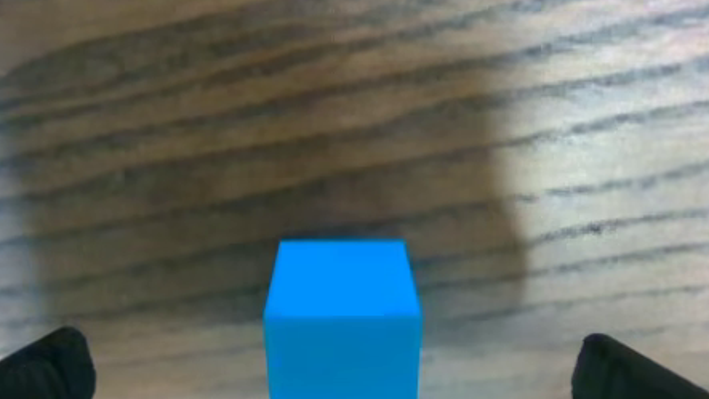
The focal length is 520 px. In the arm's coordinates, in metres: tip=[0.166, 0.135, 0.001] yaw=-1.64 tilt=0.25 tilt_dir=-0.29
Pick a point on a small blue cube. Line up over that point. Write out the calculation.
Small blue cube: at (343, 330)
Where the gripper would land: (335, 354)
Gap right in the picture: about 0.002 m
Gap up in the picture: about 0.012 m
Picture right, in the arm's axes = (cos(yaw), sin(yaw)) = (cos(-1.64), sin(-1.64)) = (-0.069, -0.998)
Picture up, in the arm's axes = (-sin(yaw), cos(yaw)) = (0.998, -0.069)
Move = gap right * picture right + gap up * picture up = 0.002 * (-0.069, -0.998) + 0.012 * (0.998, -0.069) = (0.012, -0.003) m
New position = tip + move = (0.166, 0.135) + (0.012, -0.003) = (0.178, 0.132) m
Distance to move = sqrt(0.012^2 + (-0.003)^2) = 0.012 m
Already lined up (within 0.02 m)? 0.012 < 0.02, so yes
